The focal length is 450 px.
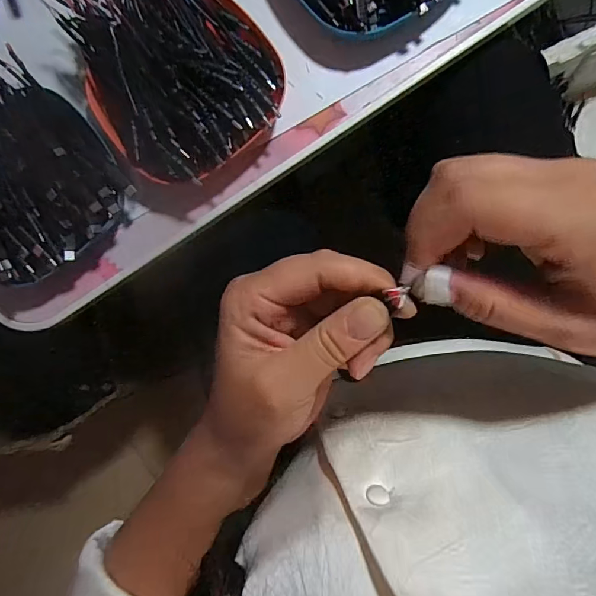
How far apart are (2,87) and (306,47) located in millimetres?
240

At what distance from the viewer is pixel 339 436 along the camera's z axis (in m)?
0.25

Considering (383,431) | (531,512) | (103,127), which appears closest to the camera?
(531,512)

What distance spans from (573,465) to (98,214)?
1.070 feet

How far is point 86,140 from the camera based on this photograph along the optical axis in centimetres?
33.9

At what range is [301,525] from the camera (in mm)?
225

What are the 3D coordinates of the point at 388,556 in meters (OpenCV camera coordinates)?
(0.037, 0.105, 0.192)

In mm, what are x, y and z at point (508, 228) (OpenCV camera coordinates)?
(73, -24, 154)

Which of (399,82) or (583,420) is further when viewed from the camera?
(399,82)

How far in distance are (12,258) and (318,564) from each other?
28.6cm

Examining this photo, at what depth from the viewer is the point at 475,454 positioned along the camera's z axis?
22.5 centimetres

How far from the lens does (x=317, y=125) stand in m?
0.35

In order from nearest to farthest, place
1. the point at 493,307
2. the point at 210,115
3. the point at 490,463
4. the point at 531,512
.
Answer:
the point at 493,307 → the point at 531,512 → the point at 490,463 → the point at 210,115

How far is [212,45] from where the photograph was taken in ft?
1.03

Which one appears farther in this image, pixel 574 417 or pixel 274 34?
pixel 274 34

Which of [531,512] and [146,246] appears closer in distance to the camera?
[531,512]

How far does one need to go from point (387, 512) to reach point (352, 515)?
0.055 ft

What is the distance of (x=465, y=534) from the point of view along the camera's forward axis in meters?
0.20

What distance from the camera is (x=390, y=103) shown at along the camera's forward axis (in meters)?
0.35

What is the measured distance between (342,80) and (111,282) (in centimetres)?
24.7

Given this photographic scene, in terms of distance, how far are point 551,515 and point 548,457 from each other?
2.6 centimetres

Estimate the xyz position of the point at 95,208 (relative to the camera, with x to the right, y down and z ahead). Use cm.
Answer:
(-14.8, -6.6, 32.8)

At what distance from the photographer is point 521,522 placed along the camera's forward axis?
0.20m
